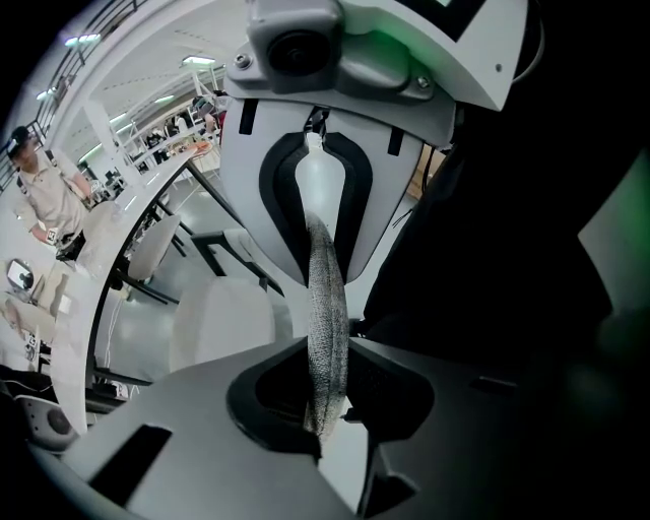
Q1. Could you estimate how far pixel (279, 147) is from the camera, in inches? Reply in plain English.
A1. Depth: 3 inches.

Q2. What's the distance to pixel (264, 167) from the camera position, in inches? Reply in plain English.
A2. That's 3 inches.

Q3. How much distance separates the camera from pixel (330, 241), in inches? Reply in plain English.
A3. 4 inches.

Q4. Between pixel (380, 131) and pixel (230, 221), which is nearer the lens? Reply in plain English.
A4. Should be pixel (380, 131).

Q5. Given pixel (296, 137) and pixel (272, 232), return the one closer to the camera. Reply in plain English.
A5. Pixel (296, 137) is closer to the camera.

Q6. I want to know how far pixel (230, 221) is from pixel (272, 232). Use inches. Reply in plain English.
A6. 72 inches or so.

